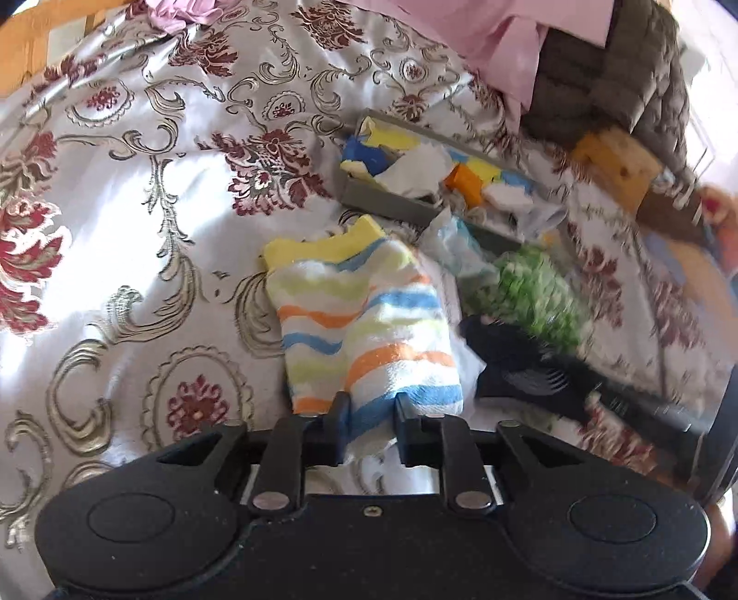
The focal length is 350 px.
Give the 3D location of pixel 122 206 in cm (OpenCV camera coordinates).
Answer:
(-17.3, -7.7, 18.2)

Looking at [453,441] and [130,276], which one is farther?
[130,276]

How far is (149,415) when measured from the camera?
0.156 metres

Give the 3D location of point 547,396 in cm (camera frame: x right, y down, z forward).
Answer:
(13.9, 6.2, 24.4)

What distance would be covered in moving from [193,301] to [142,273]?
4.4 cm

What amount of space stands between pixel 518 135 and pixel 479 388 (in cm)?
73.2

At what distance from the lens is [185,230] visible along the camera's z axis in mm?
240

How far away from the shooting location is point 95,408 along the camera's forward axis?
13.4 centimetres

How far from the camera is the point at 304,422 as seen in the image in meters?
0.095

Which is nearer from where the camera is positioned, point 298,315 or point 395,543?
point 395,543

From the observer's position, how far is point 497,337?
27.2cm

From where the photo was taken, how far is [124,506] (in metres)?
0.047

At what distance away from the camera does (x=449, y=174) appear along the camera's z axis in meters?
0.399

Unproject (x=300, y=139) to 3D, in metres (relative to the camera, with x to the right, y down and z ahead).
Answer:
(-0.096, -0.236, 0.406)

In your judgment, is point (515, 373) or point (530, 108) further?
point (530, 108)

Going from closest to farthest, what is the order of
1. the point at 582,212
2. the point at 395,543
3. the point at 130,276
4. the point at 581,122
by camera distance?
the point at 395,543, the point at 130,276, the point at 582,212, the point at 581,122

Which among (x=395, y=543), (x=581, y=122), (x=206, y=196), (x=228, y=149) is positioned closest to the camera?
(x=395, y=543)

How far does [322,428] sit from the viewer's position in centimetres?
9.8

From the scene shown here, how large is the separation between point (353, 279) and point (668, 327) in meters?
0.491

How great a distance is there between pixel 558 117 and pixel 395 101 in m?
0.472

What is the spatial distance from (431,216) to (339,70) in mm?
357

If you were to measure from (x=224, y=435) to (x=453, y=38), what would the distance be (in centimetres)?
113.1

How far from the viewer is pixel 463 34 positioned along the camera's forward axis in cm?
74.5
